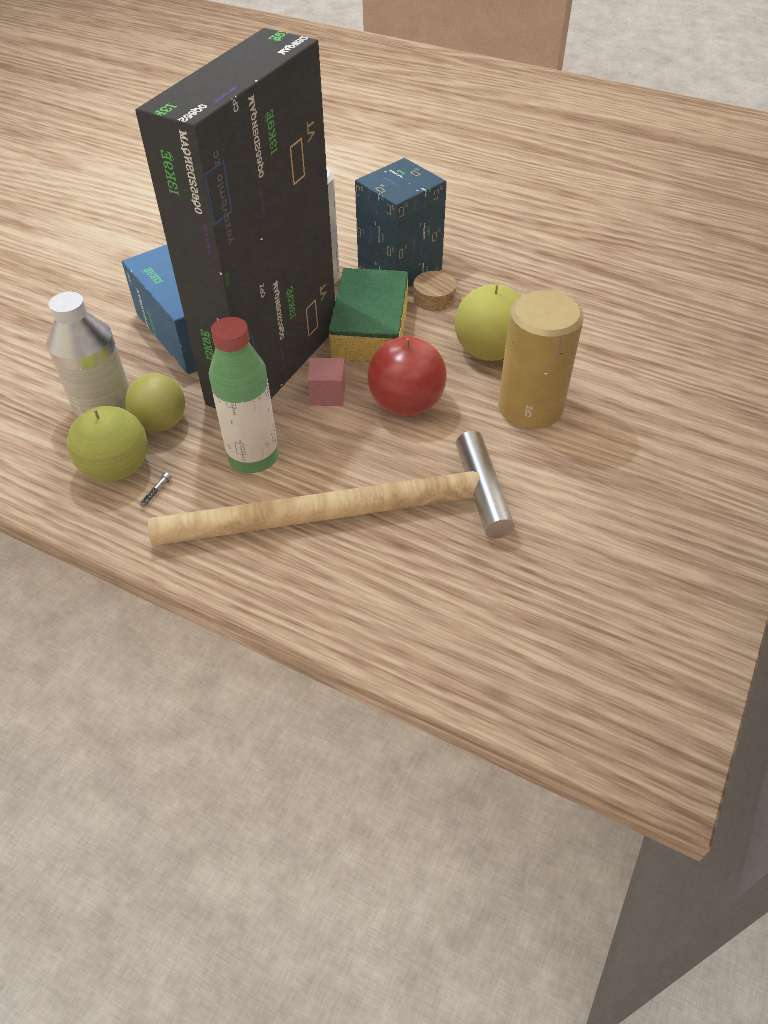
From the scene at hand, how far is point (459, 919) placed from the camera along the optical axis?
1.12 m

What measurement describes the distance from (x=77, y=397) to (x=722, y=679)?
0.63m

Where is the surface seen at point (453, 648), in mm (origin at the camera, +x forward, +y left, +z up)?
(667, -56, -110)

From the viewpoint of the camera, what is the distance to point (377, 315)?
877mm

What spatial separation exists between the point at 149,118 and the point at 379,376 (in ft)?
0.97

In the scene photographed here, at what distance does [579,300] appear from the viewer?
0.96 meters

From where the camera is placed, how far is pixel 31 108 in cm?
127.4

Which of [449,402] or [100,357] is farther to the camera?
[449,402]

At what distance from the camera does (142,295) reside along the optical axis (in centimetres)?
88.4

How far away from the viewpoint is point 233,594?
701 mm

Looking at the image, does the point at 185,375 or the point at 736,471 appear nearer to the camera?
the point at 736,471

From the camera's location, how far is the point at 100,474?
2.461 ft

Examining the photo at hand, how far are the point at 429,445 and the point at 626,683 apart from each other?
0.30 metres

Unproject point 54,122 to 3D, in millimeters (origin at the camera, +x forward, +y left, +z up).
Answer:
(1245, 495, 586)

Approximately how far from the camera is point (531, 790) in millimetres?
1231

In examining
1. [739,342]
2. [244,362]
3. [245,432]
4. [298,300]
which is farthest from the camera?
[739,342]

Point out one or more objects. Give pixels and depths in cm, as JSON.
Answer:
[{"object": "hammer", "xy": [354, 502], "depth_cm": 73.6}, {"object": "box", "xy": [400, 219], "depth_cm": 89.6}]

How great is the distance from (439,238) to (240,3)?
2.84 metres
